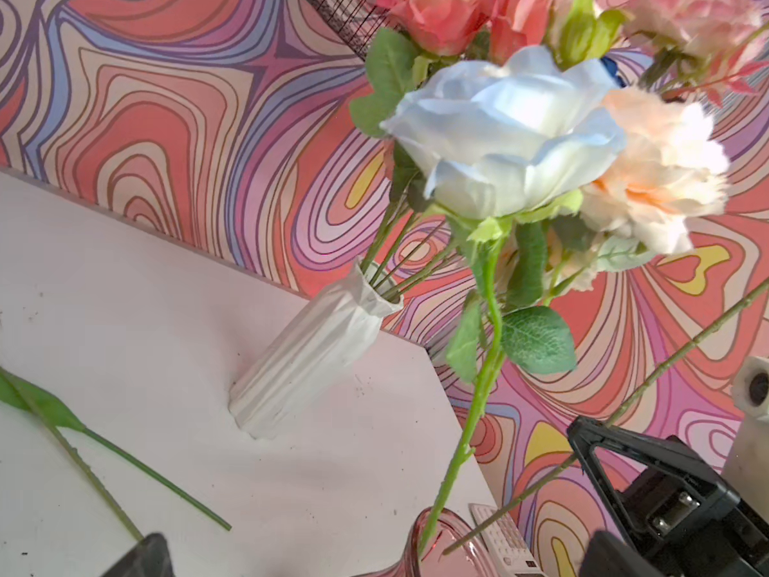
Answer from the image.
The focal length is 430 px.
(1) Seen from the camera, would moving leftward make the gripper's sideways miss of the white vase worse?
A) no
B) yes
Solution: A
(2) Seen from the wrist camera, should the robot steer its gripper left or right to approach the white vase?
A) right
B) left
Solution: B
